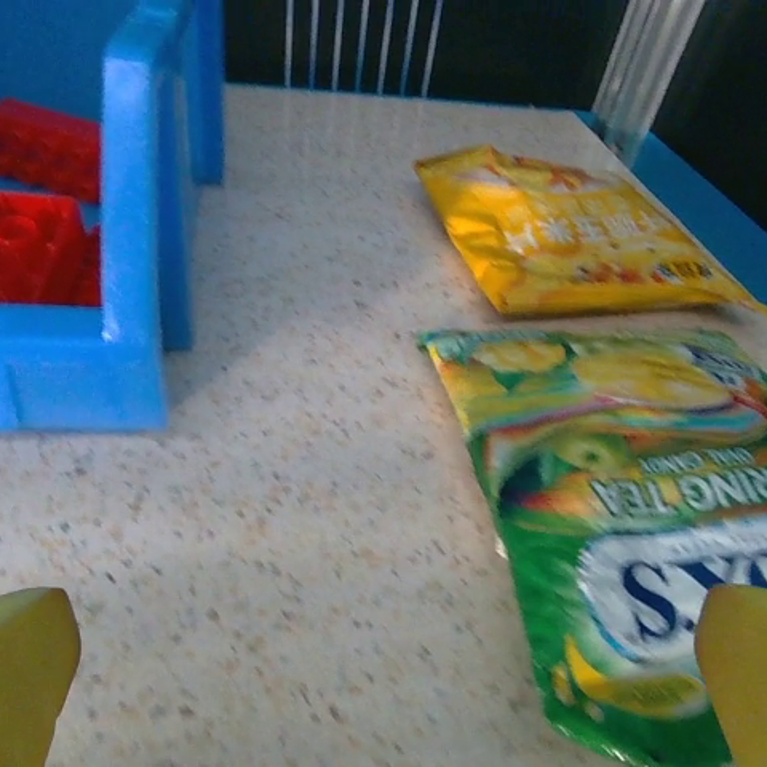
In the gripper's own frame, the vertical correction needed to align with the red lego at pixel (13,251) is 25mm up.
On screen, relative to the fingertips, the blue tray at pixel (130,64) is higher.
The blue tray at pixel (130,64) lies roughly 134mm from the fingertips.
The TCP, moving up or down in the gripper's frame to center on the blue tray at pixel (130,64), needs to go 76mm up.
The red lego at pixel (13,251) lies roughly 173mm from the fingertips.
